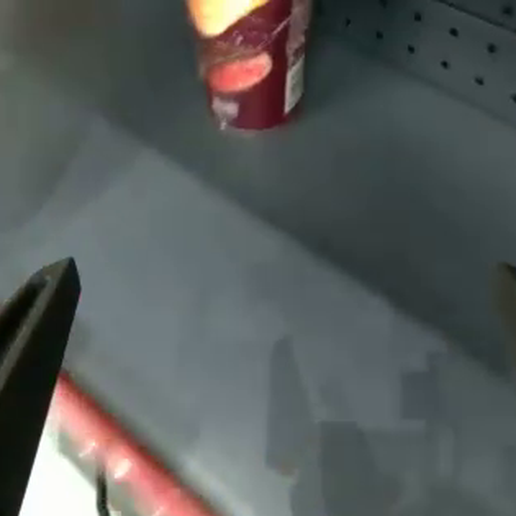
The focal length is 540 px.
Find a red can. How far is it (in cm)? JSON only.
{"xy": [249, 30], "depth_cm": 29.0}
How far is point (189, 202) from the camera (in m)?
0.36
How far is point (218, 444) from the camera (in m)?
0.29
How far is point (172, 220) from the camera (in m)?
0.35
